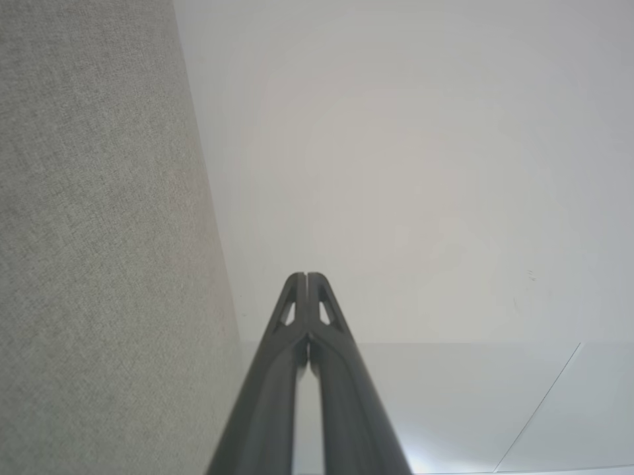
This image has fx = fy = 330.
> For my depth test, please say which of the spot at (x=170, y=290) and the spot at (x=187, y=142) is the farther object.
the spot at (x=187, y=142)
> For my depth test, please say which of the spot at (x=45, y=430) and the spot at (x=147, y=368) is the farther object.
the spot at (x=147, y=368)
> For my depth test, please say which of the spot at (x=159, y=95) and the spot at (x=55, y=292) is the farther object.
the spot at (x=159, y=95)
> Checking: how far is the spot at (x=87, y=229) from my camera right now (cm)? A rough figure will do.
I'd say 18 cm.
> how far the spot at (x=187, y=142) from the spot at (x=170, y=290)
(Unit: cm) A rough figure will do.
That's roughly 15 cm.
